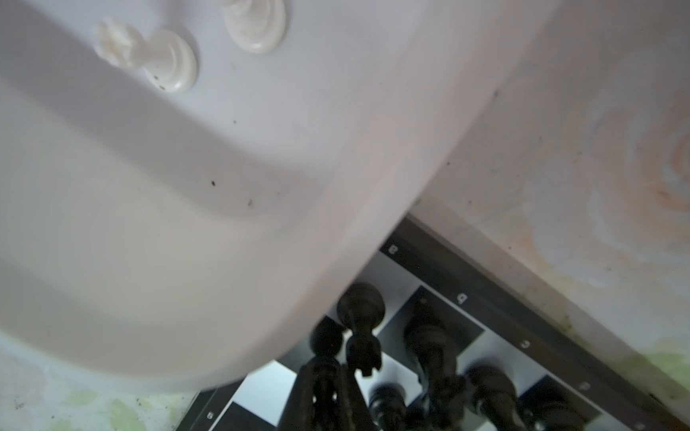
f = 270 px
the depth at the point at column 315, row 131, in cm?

around 9.8 cm

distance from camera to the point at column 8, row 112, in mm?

around 93 mm

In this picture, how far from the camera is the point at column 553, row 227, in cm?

around 11.2 cm

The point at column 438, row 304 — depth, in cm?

around 10.3 cm

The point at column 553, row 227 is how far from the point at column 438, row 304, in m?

around 0.055 m

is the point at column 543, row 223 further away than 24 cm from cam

nope

